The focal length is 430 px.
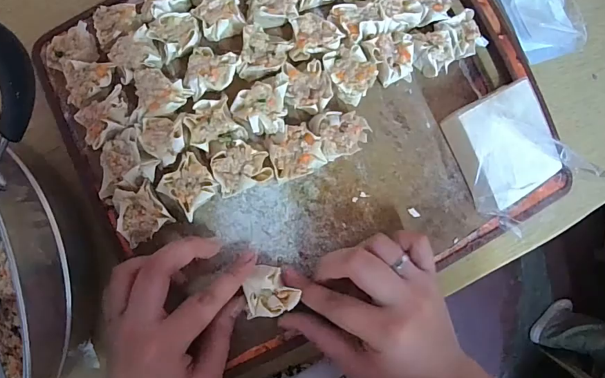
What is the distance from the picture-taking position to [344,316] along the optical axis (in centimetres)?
25.0

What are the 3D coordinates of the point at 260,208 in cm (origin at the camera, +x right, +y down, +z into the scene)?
(-2.9, 1.3, 29.2)

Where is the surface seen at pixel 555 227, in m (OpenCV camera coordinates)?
(0.242, 0.026, 0.351)

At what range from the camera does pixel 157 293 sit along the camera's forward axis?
23.4cm

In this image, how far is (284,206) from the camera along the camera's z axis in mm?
294

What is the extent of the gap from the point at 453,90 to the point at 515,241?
141mm

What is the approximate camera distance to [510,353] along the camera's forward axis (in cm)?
149.6

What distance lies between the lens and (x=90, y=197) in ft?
0.922

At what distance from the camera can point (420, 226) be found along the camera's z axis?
31.0cm

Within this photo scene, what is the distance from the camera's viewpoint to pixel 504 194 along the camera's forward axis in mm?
292

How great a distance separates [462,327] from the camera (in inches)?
56.44

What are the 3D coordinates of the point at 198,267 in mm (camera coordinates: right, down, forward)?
(-71, 54, 283)

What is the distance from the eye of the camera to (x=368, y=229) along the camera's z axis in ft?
0.996
